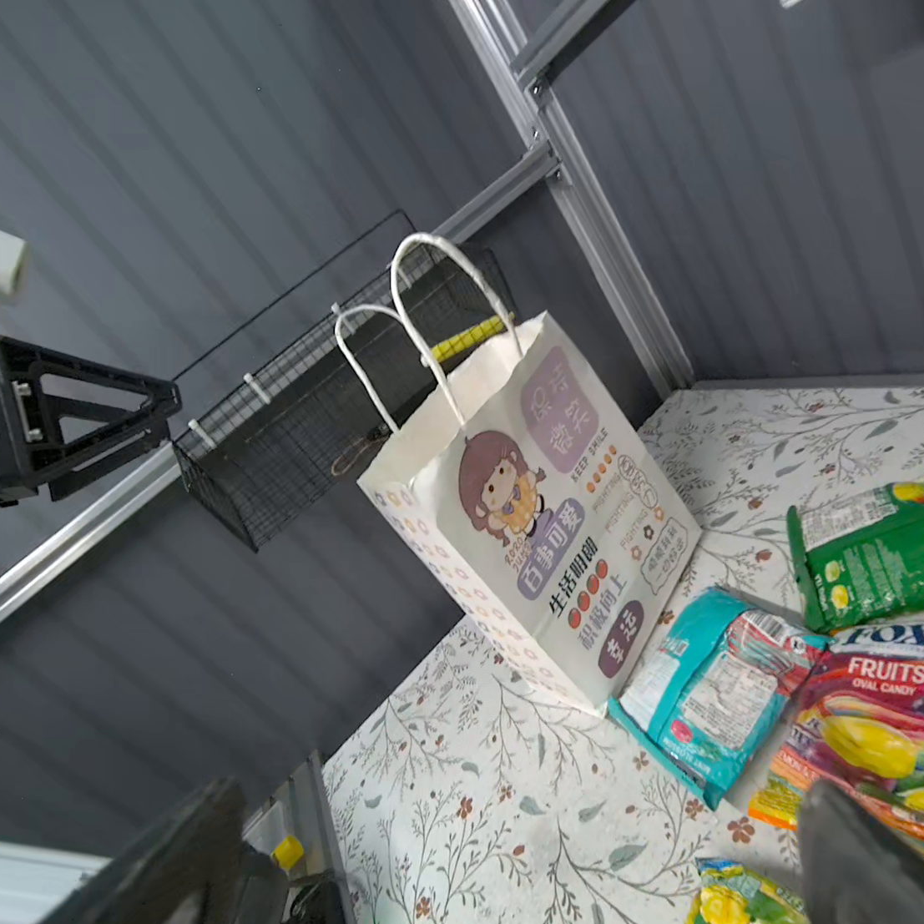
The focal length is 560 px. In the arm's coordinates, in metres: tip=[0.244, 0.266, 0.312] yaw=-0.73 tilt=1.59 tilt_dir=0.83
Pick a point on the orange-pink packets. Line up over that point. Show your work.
Orange-pink packets: at (911, 694)
Where the gripper would land: below the image
Gap right in the image: about 0.113 m
Gap up in the image: about 0.181 m
Image right, in the arm's axes = (cos(yaw), sin(yaw)) = (cos(-0.73), sin(-0.73)) = (0.745, -0.667)
Image up, in the arm's axes = (-sin(yaw), cos(yaw)) = (0.667, 0.745)
Move = gap right * image right + gap up * image up = 0.113 * (0.745, -0.667) + 0.181 * (0.667, 0.745) = (0.205, 0.059) m
Goal = tip + move = (0.244, 0.266) + (0.205, 0.059) = (0.449, 0.325) m
Length of the move = sqrt(0.205^2 + 0.059^2) = 0.213 m
Lined up before the move (within 0.02 m)? 0.213 >= 0.02, so no
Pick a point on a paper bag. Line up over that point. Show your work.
Paper bag: at (529, 520)
Where the gripper would land: below the image
Gap right in the image: about -0.058 m
Gap up in the image: about 0.330 m
Image right, in the arm's axes = (cos(yaw), sin(yaw)) = (cos(-0.73), sin(-0.73)) = (0.745, -0.667)
Image up, in the arm's axes = (-sin(yaw), cos(yaw)) = (0.667, 0.745)
Move = gap right * image right + gap up * image up = -0.058 * (0.745, -0.667) + 0.330 * (0.667, 0.745) = (0.177, 0.285) m
Goal = tip + move = (0.244, 0.266) + (0.177, 0.285) = (0.421, 0.551) m
Length of the move = sqrt(0.177^2 + 0.285^2) = 0.335 m
Lined up before the move (within 0.02 m)? 0.335 >= 0.02, so no
